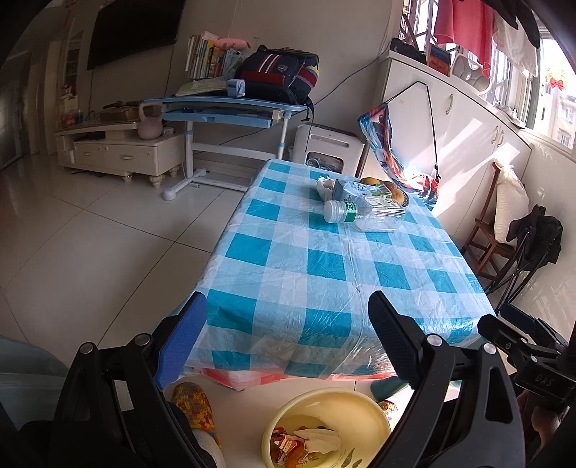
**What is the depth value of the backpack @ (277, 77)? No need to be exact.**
74 centimetres

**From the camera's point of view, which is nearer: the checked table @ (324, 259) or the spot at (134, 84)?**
The checked table @ (324, 259)

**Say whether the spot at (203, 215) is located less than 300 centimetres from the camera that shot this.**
Yes

